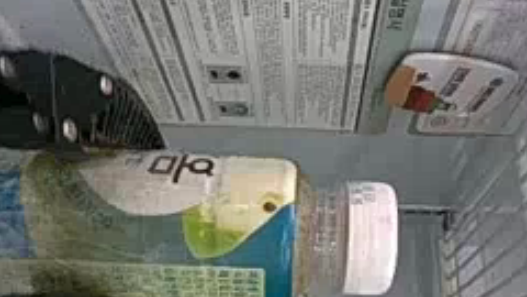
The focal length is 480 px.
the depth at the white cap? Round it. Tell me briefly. The camera depth at the white cap is 6 inches.
